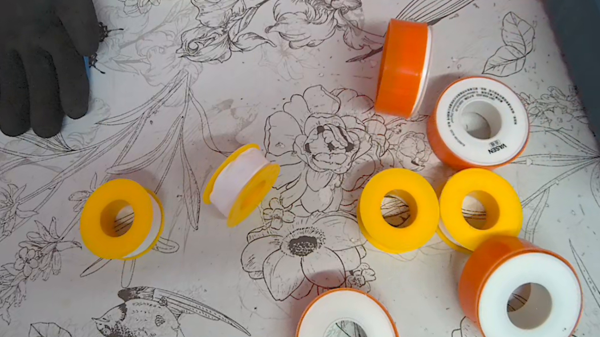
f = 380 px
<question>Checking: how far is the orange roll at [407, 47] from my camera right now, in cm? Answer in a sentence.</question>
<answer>The orange roll at [407, 47] appears at a camera distance of 28.4 cm.</answer>
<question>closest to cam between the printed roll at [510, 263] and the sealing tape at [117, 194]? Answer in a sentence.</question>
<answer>The printed roll at [510, 263] and the sealing tape at [117, 194] differ in depth, and the closer of them is the printed roll.</answer>
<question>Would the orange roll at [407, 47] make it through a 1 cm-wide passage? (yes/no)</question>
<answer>No.</answer>
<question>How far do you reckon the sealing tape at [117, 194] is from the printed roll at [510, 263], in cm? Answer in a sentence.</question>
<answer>In the real scene, the sealing tape at [117, 194] and the printed roll at [510, 263] are separated by 28.7 cm, point to point.</answer>
